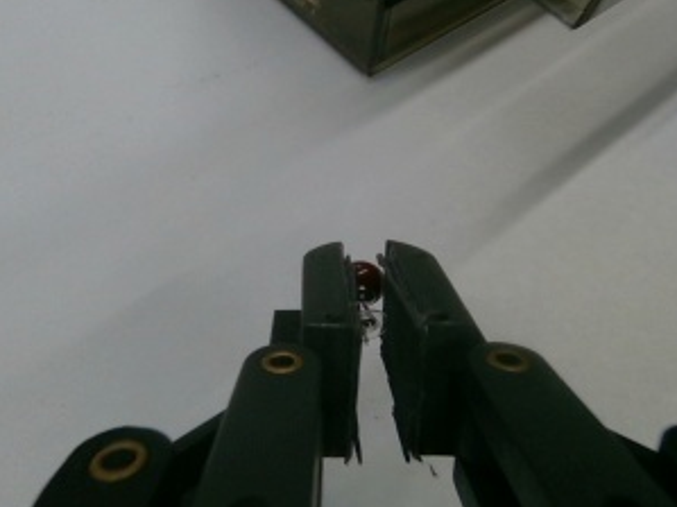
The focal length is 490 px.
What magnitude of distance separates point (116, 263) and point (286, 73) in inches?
4.30

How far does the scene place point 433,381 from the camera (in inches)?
2.99

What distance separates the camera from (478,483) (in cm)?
7.1

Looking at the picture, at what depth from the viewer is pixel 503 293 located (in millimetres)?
172

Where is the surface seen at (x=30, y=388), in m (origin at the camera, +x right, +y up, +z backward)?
(-0.093, -0.041, -0.142)

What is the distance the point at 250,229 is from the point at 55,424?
0.09 m

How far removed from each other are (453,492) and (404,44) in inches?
6.92

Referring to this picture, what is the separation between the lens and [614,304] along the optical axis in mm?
174

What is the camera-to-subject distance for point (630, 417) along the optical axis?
6.12 inches

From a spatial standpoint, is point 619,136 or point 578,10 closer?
point 578,10

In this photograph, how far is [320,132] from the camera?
0.651 ft

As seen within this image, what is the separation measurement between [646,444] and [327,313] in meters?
0.13

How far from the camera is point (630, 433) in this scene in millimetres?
153

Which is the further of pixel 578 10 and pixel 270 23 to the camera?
pixel 270 23

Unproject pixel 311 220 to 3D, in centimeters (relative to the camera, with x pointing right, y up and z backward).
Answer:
(-1.0, 1.2, -17.8)

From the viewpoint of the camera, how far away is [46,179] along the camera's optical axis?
0.18 metres

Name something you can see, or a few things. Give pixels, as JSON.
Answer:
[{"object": "small red component", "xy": [367, 281]}]

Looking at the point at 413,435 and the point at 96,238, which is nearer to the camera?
the point at 413,435
